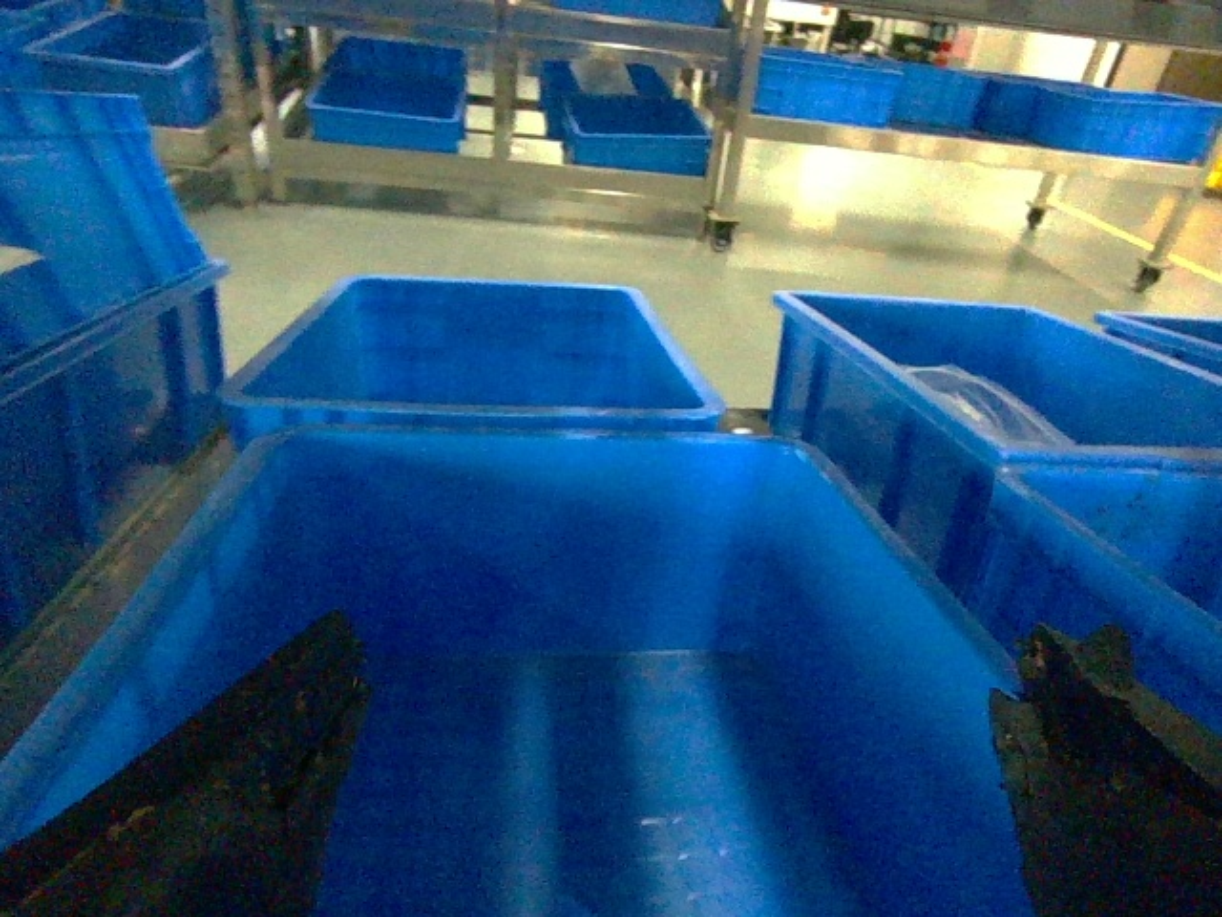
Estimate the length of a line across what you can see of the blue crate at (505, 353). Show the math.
Actual size ≈ 32.5 cm
Edge pixels: (251, 362), (679, 348)
Size in the image = sqrt((679 - 251)^2 + (362 - 348)^2) = 428 px
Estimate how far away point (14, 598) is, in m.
0.476
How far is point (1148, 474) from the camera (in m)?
0.483
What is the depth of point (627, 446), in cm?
46.0
